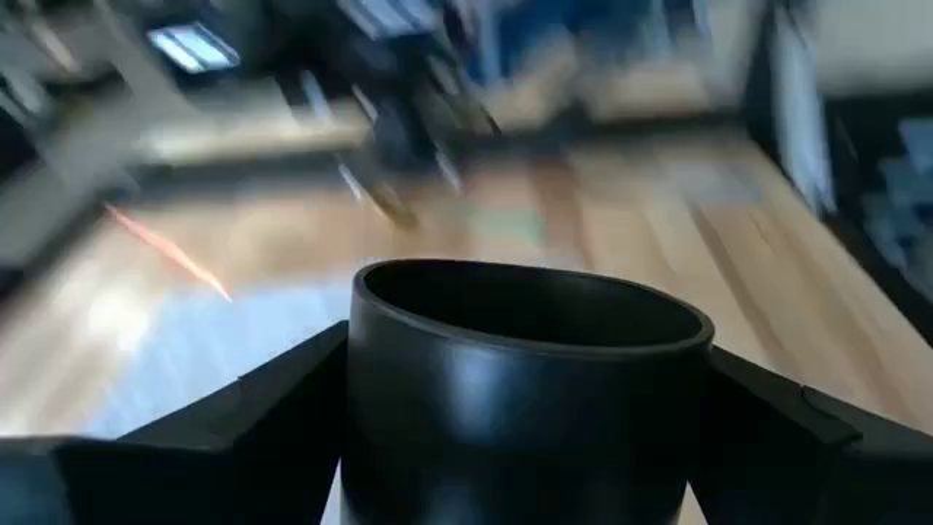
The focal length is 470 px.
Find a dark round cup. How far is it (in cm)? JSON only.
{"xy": [526, 369], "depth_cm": 6.5}
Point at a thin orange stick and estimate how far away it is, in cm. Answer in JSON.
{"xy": [150, 238], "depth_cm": 51.0}
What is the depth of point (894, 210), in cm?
44.0
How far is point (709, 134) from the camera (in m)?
0.500
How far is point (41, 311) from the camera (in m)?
0.435
